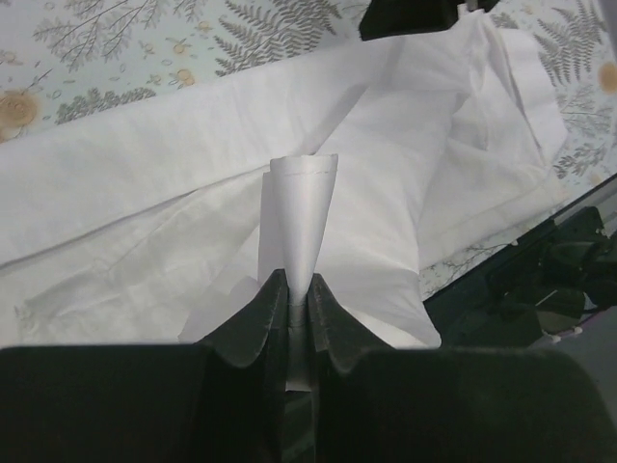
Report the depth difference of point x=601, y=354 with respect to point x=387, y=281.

239 millimetres

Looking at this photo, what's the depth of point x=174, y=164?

345 millimetres

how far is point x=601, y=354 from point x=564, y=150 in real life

290 millimetres

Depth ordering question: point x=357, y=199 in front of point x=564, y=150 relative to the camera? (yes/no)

yes

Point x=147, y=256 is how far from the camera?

335 millimetres

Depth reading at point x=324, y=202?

144 millimetres

